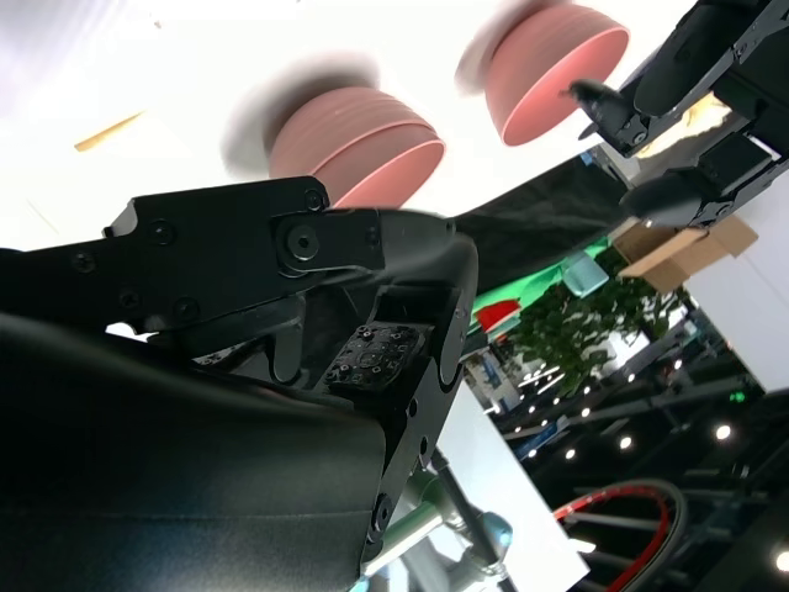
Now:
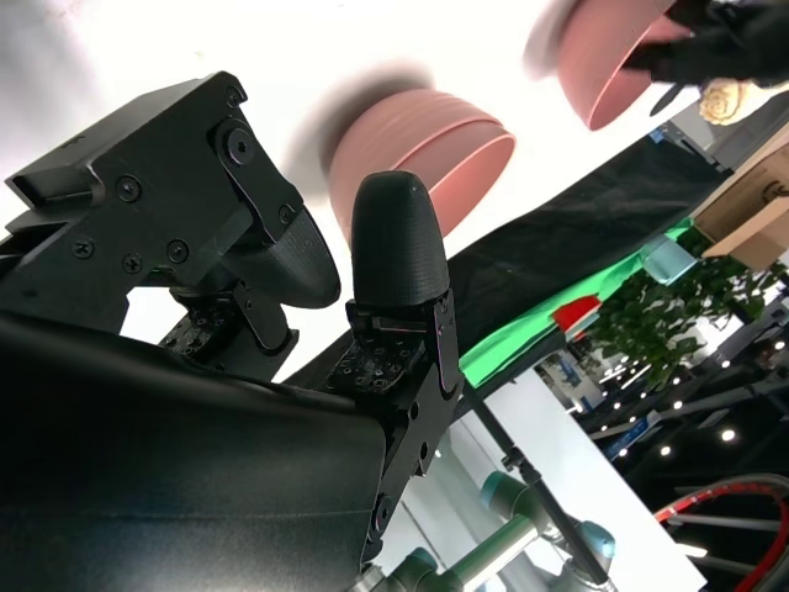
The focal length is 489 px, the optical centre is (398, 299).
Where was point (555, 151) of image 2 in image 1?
[489, 160]
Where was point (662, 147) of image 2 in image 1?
[591, 170]
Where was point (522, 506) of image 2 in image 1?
[430, 494]
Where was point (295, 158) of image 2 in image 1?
[240, 134]
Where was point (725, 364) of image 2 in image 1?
[631, 378]
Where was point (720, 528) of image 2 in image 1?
[609, 526]
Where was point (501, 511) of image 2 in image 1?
[410, 498]
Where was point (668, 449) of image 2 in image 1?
[573, 452]
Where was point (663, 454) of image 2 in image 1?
[568, 457]
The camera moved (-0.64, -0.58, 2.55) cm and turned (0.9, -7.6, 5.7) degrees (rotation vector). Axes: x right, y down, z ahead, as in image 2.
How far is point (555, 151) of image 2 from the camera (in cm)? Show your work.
In image 1: (489, 160)
Lens distortion: small
Corrected for the turn = (489, 160) rotated by (-0.9, 7.6, -5.7) degrees = (543, 152)
Parallax in x = 543 - 555 = -12 px
Pixels from centre = 543 - 398 = 145 px
Depth = (focal length * move right - pixels from centre * move ahead) / parallax = (489 * (-0.64) - 145 * 2.55) / (-12) = (-312.96 - 369.75) / (-12) = -682.71 / (-12) = 56.9 cm
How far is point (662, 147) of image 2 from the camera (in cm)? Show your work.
In image 1: (591, 170)
Lens distortion: small
Corrected for the turn = (591, 170) rotated by (-0.9, 7.6, -5.7) degrees = (655, 147)
Parallax in x = 655 - 662 = -7 px, too small to triangulate
Depth ~ 105.4 cm
